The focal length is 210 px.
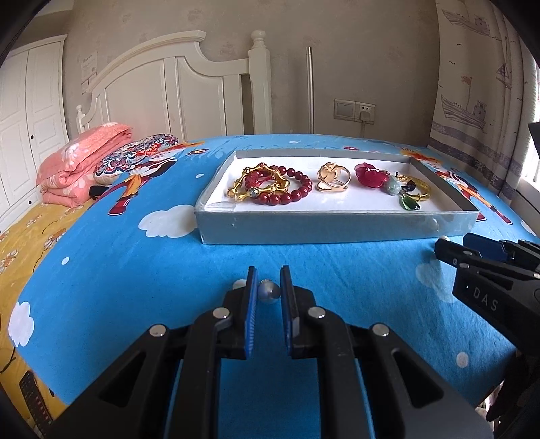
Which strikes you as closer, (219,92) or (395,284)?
(395,284)

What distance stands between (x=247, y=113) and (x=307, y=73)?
12.16 inches

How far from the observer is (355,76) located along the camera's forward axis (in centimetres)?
63.1

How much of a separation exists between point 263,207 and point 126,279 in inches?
5.76

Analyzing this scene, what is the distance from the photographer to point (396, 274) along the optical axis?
5.17 inches

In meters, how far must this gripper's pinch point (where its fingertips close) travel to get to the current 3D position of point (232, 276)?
0.028

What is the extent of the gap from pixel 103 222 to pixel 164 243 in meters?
0.128

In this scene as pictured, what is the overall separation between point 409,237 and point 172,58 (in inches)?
43.55

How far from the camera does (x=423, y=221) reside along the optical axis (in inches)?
5.73

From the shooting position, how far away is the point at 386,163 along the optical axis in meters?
0.282

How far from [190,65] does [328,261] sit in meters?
0.999

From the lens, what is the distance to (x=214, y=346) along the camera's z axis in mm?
58

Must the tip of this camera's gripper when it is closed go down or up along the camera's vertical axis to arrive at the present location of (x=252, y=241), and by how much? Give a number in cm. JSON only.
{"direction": "up", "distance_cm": 1.9}

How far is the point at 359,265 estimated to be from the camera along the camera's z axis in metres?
0.143

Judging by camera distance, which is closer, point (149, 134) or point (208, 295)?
point (208, 295)

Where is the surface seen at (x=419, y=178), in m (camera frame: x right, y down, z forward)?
(0.231, -0.067, 0.254)

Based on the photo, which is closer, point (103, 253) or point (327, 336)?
point (327, 336)

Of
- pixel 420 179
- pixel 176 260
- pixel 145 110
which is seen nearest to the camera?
pixel 176 260

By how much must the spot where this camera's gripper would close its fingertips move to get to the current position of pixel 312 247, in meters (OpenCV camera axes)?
(0.035, -0.015, 0.033)

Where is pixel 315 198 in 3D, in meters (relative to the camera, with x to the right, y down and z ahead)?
(0.050, -0.026, 0.223)

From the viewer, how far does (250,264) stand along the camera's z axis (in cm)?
15.1

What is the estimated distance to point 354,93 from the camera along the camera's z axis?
67.4cm

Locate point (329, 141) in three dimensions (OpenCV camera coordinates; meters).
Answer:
(0.141, -0.187, 0.445)

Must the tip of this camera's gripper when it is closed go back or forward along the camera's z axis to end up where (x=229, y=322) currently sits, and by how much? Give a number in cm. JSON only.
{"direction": "back", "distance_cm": 5.8}

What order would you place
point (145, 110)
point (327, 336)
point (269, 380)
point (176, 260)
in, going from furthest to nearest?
point (145, 110) → point (176, 260) → point (269, 380) → point (327, 336)

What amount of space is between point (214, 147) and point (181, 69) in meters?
0.677

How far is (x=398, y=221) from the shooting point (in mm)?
147
